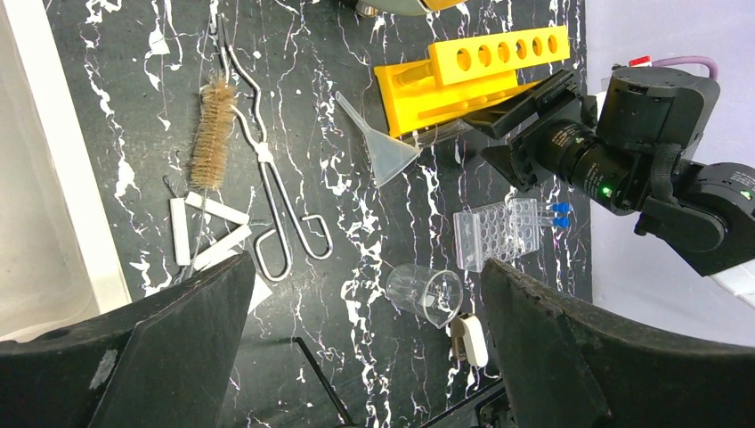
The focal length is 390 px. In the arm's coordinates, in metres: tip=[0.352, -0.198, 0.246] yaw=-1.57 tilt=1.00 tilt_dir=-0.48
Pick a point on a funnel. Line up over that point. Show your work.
Funnel: at (392, 153)
Going straight down, the gripper lands at: (214, 230)
Offset right in the picture: about 0.185 m
Offset up in the picture: about 0.079 m
Picture right, in the arm's axes = (cos(yaw), sin(yaw)) = (cos(-1.57), sin(-1.57)) = (0.001, -1.000)
Picture up, in the arm's axes = (-sin(yaw), cos(yaw)) = (1.000, 0.001)
Move = offset right * picture right + offset up * picture up = 0.185 * (0.001, -1.000) + 0.079 * (1.000, 0.001) = (0.079, -0.185) m
New position = tip + move = (0.352, -0.198) + (0.079, -0.185) = (0.431, -0.383) m
Distance to move = sqrt(0.079^2 + (-0.185)^2) = 0.201 m
Already lined up (within 0.02 m)? 0.201 >= 0.02, so no
